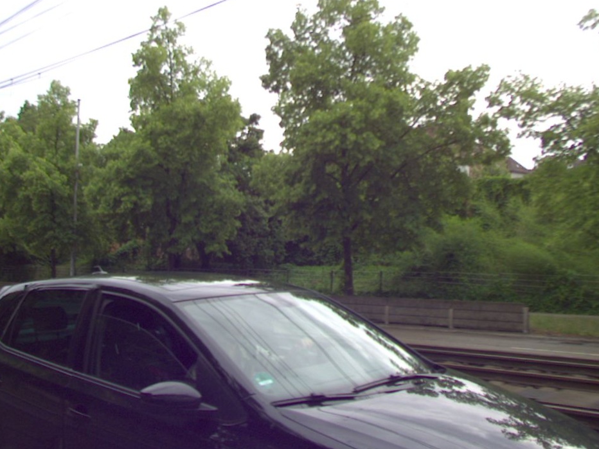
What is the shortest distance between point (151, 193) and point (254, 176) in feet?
19.4

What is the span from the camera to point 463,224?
2695 cm

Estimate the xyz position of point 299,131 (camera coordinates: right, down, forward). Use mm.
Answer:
(-54, -3039, 21815)

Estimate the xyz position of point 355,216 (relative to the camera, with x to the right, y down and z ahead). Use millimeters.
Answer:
(1881, -265, 22314)

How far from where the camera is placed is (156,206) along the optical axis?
27991mm

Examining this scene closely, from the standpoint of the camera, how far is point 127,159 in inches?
1034

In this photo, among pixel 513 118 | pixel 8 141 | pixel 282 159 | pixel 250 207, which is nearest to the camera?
pixel 513 118

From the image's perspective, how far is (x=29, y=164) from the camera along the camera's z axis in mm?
33539

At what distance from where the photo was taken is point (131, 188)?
26561 mm

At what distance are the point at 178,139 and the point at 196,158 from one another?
12.2 ft

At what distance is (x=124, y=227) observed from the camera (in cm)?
3134

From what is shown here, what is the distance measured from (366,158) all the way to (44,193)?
733 inches

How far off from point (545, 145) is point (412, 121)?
17.3 ft

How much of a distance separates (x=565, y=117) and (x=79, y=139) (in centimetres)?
2620

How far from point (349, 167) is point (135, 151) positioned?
916cm

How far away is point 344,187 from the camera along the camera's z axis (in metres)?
22.8

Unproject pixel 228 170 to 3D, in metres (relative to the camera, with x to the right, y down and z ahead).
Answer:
(-3.47, -2.53, 31.01)

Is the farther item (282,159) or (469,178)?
(282,159)

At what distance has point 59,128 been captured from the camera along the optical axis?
35437 mm

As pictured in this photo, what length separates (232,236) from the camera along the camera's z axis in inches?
1093

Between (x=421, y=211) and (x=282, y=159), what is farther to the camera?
(x=282, y=159)

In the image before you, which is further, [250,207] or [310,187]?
[250,207]

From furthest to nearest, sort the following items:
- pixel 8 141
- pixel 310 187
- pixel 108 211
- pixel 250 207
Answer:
pixel 8 141 → pixel 250 207 → pixel 108 211 → pixel 310 187
